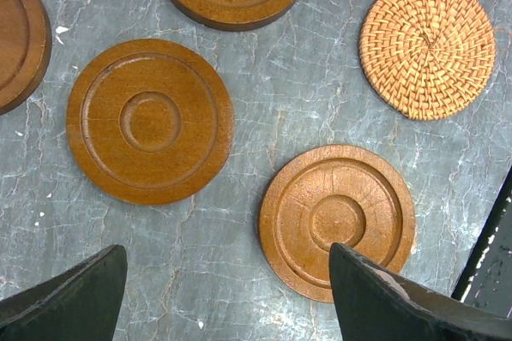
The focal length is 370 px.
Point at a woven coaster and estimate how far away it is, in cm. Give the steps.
Position in the image: (428, 38)
Endpoints: (361, 59), (493, 59)
Size in pixels = 493 - 361 = 132 px
Physical size ≈ 9.7 cm
Depth = focal length · physical size / size in pixels = 370 · 9.7 / 132 = 27.2 cm
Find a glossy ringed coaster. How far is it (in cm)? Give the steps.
Position in the image: (337, 200)
Endpoints: (264, 252), (406, 187)
Size in pixels = √((406 - 264)² + (252 - 187)²) = 156 px
Physical size ≈ 10.8 cm
Depth = focal length · physical size / size in pixels = 370 · 10.8 / 156 = 25.6 cm
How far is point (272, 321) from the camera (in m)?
0.264
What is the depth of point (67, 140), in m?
0.250
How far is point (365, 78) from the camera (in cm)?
26.3
